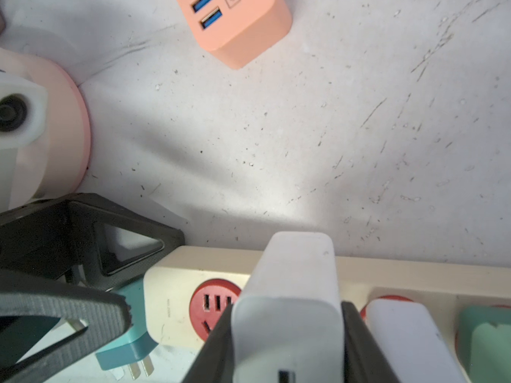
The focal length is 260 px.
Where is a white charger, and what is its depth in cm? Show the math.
Pixel: (287, 323)
Edges: (231, 318), (342, 318)
Size in pixels = 342 - 231 = 111 px
True size ~ 3.1 cm
Depth = focal length * true size / size in pixels = 260 * 3.1 / 111 = 7.3 cm
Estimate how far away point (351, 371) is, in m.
0.072
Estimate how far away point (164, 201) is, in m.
0.183
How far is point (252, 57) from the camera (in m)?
0.155
